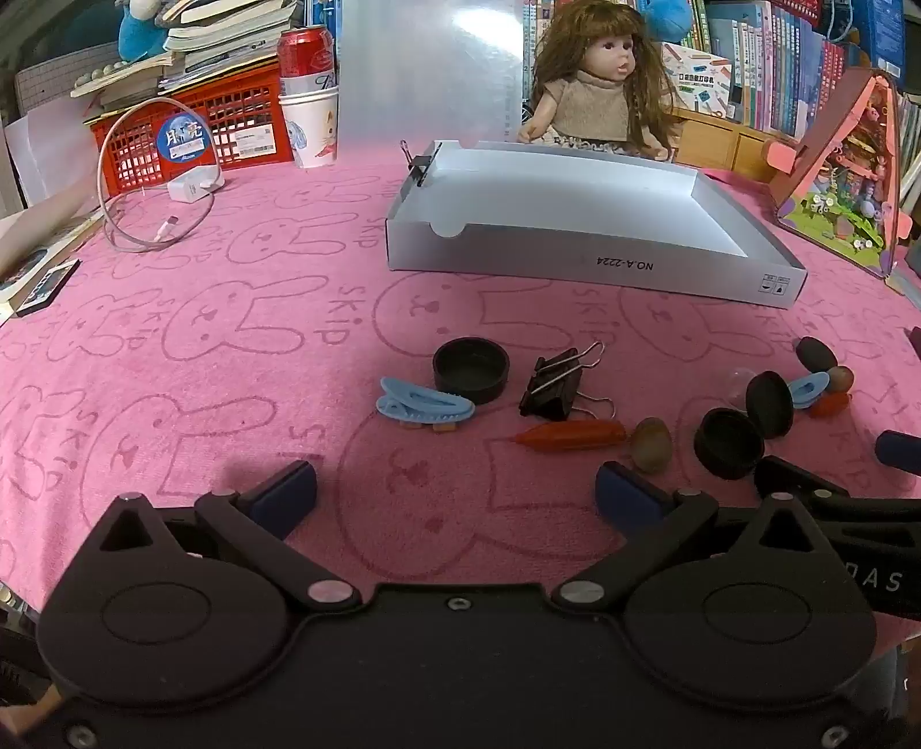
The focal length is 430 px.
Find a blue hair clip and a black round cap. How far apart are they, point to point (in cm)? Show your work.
Blue hair clip: at (423, 404), depth: about 17.2 cm
Black round cap: at (471, 369), depth: about 19.3 cm
Difference across the image: about 2.4 cm
Depth difference = 19.3 - 17.2 = 2.1 cm
Distance = sqrt(difference across the image^2 + depth difference^2) = sqrt(2.4^2 + 2.1^2) = 3.2 cm
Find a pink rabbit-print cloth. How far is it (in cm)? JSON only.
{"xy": [229, 345], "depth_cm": 21.5}
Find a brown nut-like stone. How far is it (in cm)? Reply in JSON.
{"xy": [653, 443], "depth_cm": 15.3}
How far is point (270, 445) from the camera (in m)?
0.167
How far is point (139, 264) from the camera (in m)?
0.298
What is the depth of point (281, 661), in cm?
4.4
